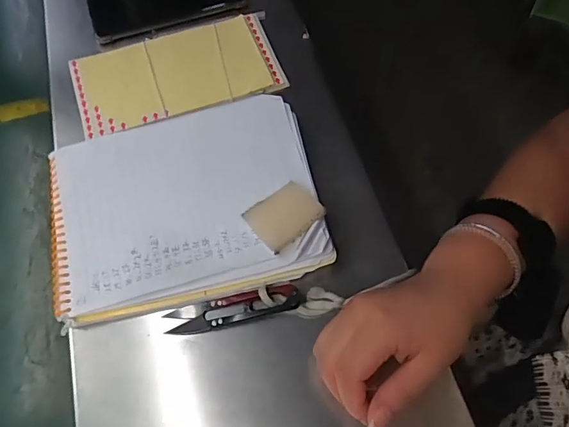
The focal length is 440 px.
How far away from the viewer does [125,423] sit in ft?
2.04

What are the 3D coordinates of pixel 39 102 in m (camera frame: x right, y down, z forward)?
(-0.251, -0.113, 0.453)

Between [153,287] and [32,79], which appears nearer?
[153,287]

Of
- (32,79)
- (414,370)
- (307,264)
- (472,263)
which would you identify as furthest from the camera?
(32,79)

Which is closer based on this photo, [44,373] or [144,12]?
[44,373]

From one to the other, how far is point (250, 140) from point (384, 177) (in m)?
1.02

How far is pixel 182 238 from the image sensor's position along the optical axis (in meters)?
0.36

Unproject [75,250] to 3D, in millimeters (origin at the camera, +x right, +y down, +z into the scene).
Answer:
(-166, 29, 351)

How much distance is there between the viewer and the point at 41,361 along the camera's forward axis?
0.36m

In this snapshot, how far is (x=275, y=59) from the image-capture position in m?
0.44

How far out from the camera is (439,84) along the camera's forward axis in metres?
1.43

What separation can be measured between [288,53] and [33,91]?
1.910 feet

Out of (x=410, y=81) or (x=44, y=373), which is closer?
(x=44, y=373)

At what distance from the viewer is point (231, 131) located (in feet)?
1.27

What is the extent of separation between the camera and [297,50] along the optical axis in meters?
0.45

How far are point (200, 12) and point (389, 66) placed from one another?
108.6 centimetres

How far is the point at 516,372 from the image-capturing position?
40.3 cm

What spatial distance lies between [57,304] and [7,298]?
75 mm

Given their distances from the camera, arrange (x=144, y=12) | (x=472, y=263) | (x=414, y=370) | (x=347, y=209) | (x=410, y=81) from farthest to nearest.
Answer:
1. (x=410, y=81)
2. (x=144, y=12)
3. (x=347, y=209)
4. (x=472, y=263)
5. (x=414, y=370)

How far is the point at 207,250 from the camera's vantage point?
0.35 metres

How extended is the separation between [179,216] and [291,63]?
0.20 metres

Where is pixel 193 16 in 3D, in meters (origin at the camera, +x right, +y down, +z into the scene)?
(-0.096, -0.209, 0.470)

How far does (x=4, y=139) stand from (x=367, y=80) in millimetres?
1186
